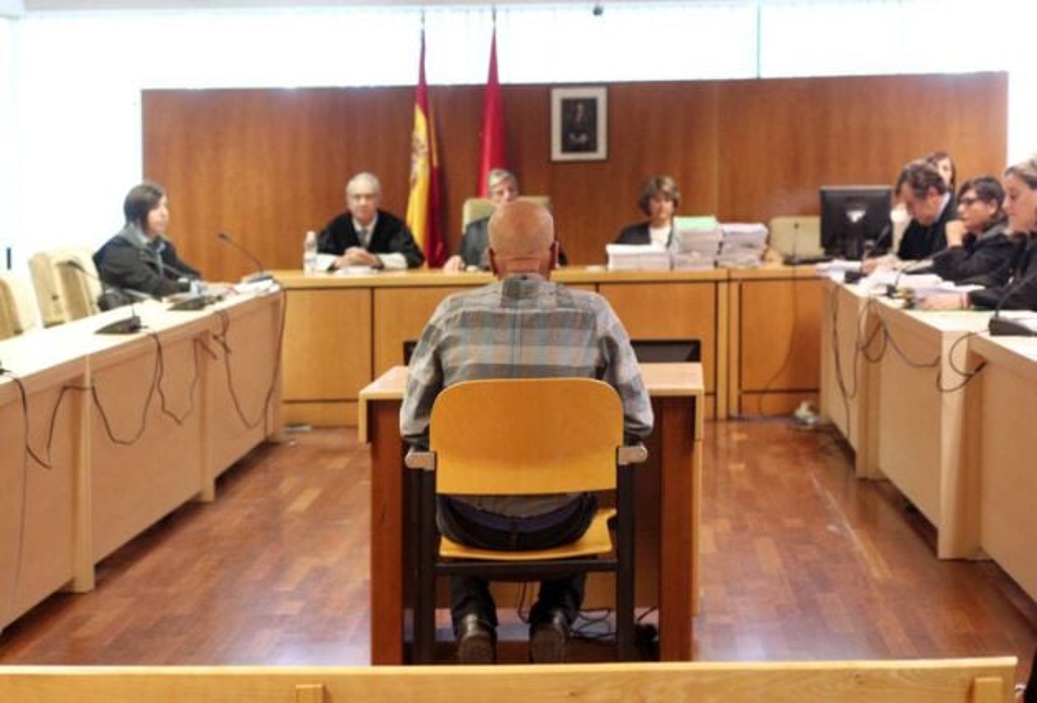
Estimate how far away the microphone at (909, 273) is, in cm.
750.8
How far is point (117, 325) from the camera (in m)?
5.84
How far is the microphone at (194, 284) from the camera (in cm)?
698.8
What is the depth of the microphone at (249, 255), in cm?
816.4
